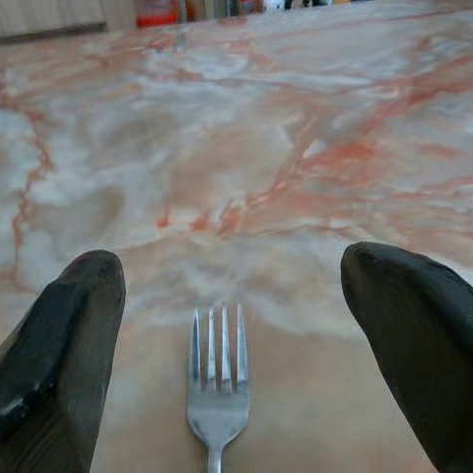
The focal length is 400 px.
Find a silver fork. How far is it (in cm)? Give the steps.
Pixel: (213, 388)
Edge pixels: (188, 388), (248, 388)
Apparent size = 248 - 188 = 60 px
True size ≈ 2.3 cm
Distance from the camera = focal length × true size / apparent size = 400 × 2.3 / 60 = 15.3 cm
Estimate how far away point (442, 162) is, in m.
0.257
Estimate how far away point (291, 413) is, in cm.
14.2
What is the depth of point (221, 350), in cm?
16.5
